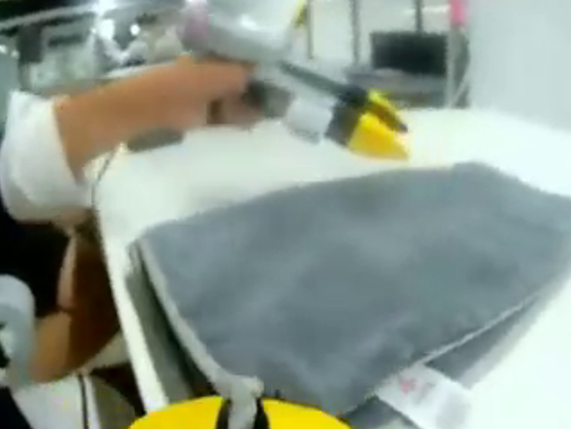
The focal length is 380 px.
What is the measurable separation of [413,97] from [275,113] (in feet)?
8.628

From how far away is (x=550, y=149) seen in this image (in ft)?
2.127

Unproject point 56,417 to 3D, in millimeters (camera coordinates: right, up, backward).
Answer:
(-169, -156, -221)

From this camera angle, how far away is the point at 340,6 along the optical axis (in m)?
4.213

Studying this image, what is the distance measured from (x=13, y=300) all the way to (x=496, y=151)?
741 mm

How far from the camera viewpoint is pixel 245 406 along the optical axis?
10.6 centimetres

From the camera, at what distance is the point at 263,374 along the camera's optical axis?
122mm

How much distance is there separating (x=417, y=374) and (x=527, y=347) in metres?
0.082

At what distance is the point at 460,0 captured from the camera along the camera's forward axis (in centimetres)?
238.3

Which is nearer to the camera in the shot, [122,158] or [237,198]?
[237,198]

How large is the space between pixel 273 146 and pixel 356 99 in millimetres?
263

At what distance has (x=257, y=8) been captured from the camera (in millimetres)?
241

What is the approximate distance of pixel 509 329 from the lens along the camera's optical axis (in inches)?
7.31

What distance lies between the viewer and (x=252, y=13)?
242 mm

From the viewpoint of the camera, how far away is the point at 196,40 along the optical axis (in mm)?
257

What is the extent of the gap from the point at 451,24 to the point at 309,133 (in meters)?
2.853

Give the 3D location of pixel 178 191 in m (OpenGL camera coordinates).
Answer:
(-0.112, 0.025, -0.391)

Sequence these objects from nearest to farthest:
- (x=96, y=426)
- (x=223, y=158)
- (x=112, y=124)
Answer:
(x=96, y=426)
(x=112, y=124)
(x=223, y=158)

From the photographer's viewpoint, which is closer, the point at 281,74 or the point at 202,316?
the point at 202,316

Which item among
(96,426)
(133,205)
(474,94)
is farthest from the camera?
(474,94)

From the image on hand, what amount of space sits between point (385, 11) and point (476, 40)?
1.599 meters

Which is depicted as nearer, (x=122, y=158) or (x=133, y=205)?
(x=133, y=205)

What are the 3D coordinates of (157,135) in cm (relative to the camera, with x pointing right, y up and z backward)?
(-20.7, 13.1, -58.9)
